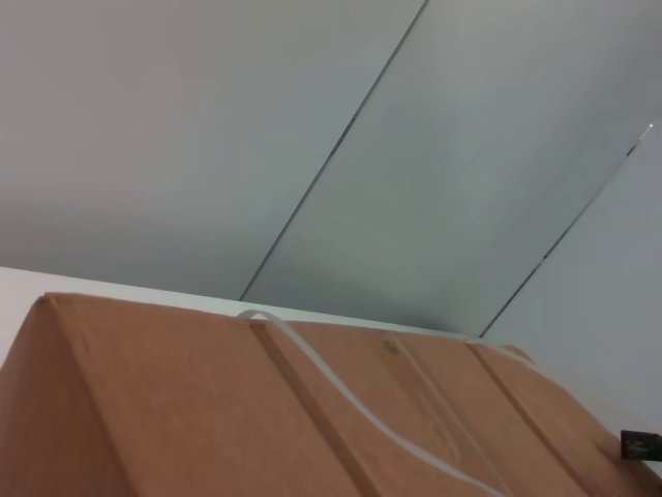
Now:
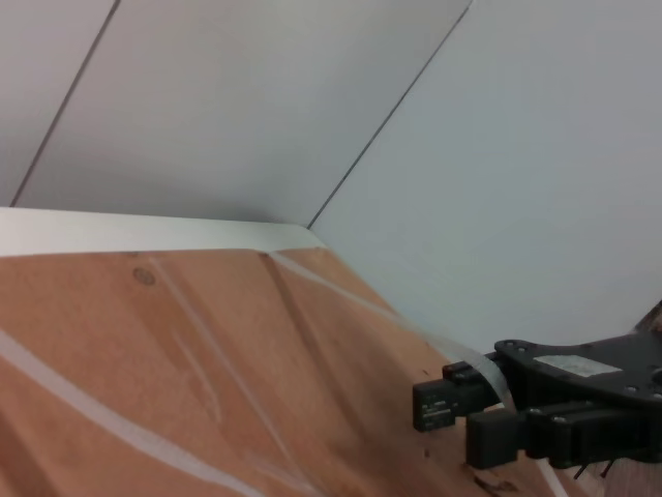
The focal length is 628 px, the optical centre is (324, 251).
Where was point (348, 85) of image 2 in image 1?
[524, 208]
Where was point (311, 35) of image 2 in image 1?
[493, 165]
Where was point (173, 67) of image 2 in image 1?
[376, 192]
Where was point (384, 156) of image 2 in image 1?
[557, 274]
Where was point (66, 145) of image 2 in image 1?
[288, 253]
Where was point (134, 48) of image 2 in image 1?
[349, 177]
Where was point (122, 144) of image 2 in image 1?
[329, 254]
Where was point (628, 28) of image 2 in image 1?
out of view
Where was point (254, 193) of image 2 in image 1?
[432, 301]
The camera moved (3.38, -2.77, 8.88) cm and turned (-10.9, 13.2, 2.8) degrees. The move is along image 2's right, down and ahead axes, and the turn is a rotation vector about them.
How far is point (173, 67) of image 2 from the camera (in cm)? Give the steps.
In image 1: (376, 192)
Lens distortion: small
Corrected for the turn = (376, 192) rotated by (10.9, -13.2, -2.8) degrees = (223, 67)
Parallax in x = 223 − 173 = 50 px
Pixels from centre = 223 − 324 = -101 px
Depth = (focal length × move right − pixels from centre × move ahead) ÷ parallax = (628 × 3.38 − (-101) × 8.88) ÷ 50 = (2122.64 − (-896.88)) ÷ 50 = 3019.52 ÷ 50 = 60.4 cm
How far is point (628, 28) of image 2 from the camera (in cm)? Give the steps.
In image 1: out of view, so can't triangulate
Estimated depth ≈ 69.4 cm
